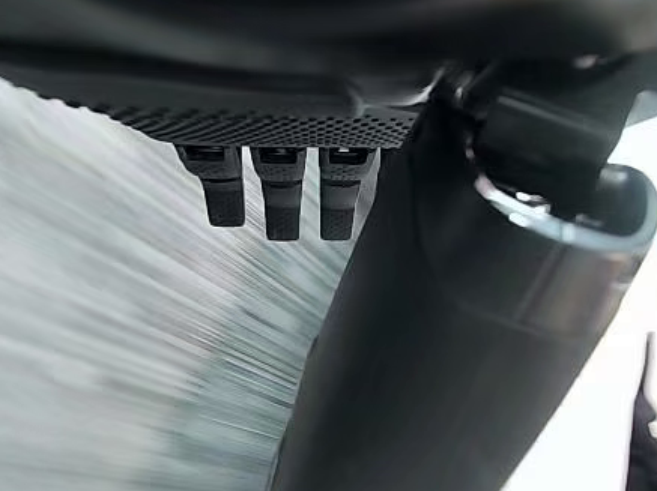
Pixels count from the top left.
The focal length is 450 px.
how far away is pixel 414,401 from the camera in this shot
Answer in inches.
About 2.6 in.
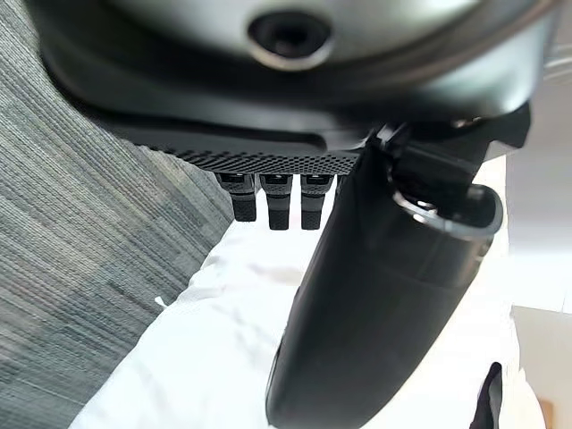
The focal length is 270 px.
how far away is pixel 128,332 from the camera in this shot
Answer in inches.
About 26.0 in.
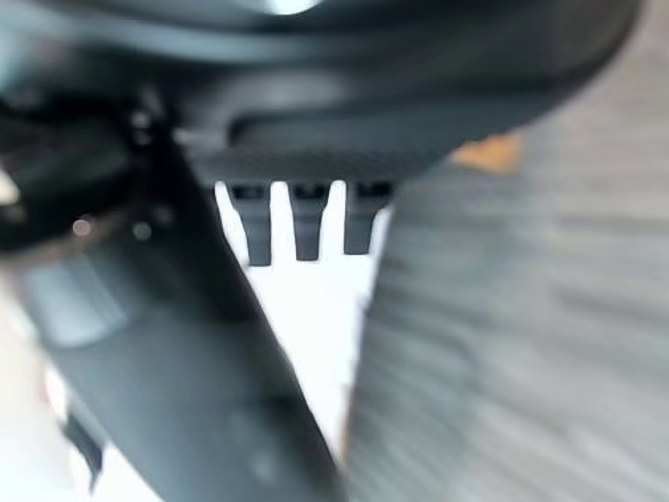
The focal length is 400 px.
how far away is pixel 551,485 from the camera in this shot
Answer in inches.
About 27.8 in.
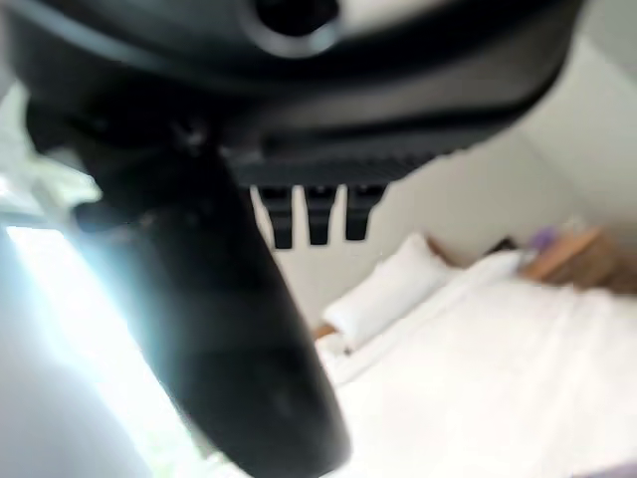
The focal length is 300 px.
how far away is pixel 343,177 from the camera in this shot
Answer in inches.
About 3.4 in.
